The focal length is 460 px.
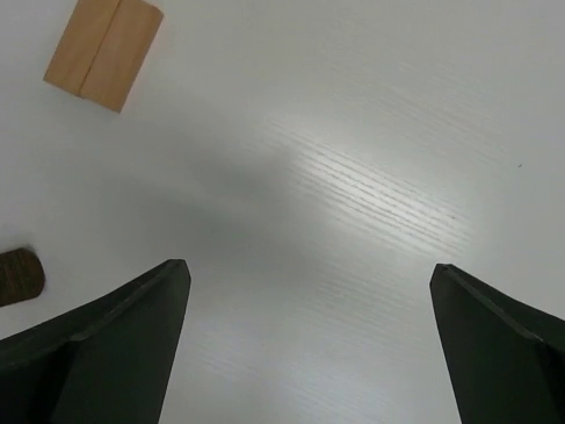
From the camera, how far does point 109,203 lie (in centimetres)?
33.0

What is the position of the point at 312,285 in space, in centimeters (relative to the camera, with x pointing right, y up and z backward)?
(2.2, -5.4, -33.5)

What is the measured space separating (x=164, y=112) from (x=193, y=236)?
8.9cm

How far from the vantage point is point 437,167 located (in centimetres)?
32.8

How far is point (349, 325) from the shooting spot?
33.8 centimetres

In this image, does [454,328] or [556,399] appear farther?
[454,328]

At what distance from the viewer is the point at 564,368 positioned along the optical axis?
6.8 cm

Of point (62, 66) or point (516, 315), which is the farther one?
point (62, 66)

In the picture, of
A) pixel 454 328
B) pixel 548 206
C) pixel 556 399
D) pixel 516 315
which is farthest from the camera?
pixel 548 206

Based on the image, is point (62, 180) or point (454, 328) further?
point (62, 180)

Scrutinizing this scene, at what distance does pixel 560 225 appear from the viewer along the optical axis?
0.332 metres

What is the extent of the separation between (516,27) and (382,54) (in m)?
0.102

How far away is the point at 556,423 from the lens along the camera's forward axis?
0.229 feet

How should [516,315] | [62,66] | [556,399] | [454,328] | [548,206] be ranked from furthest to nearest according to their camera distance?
1. [548,206]
2. [62,66]
3. [454,328]
4. [516,315]
5. [556,399]

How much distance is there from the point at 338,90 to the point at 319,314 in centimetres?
16.3

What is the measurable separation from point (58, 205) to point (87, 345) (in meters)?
0.274

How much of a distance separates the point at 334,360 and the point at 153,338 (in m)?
0.246

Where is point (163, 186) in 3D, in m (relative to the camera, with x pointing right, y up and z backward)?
(-0.084, 0.018, -0.329)

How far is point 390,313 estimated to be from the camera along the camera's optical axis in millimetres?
337

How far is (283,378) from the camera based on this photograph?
0.342 metres

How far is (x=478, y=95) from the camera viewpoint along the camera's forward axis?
323 mm

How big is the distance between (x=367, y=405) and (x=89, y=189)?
258 millimetres

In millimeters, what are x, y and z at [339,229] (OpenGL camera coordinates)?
(42, -13, -332)
